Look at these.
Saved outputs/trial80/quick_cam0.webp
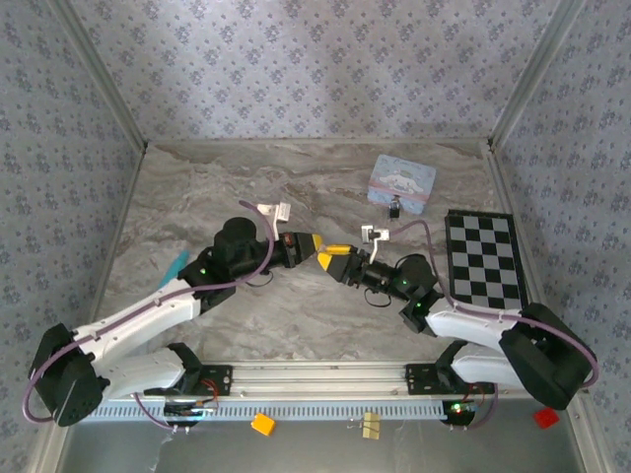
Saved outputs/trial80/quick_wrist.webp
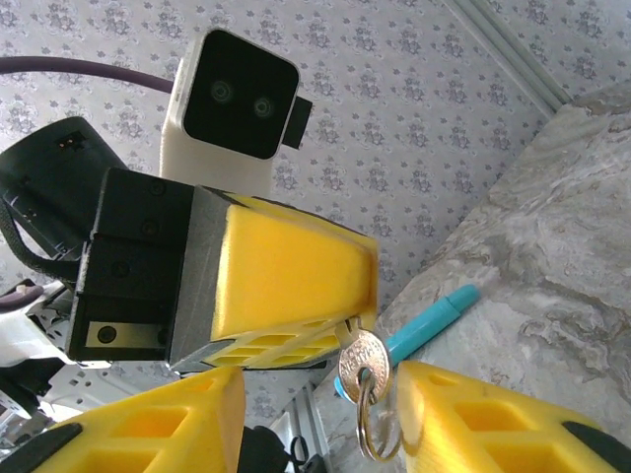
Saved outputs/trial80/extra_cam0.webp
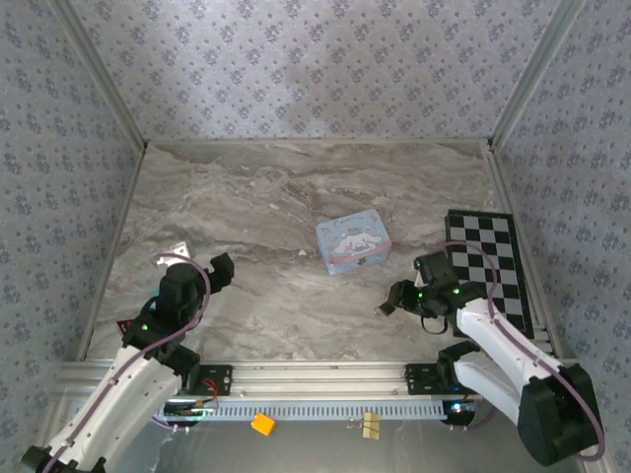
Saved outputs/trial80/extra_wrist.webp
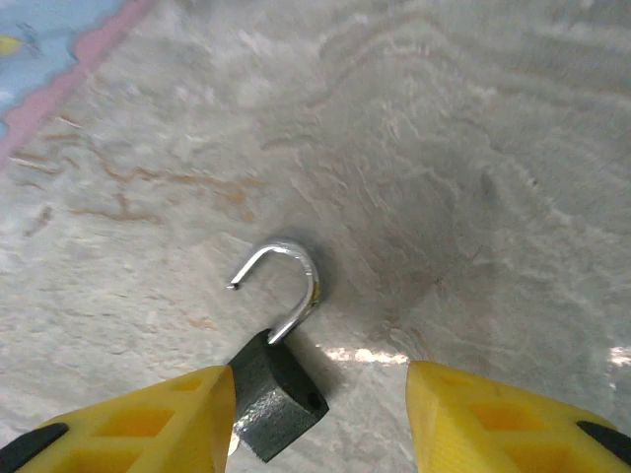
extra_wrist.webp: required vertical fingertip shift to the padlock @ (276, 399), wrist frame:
Down 20 millimeters
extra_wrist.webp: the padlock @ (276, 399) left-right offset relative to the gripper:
Left 13 millimeters
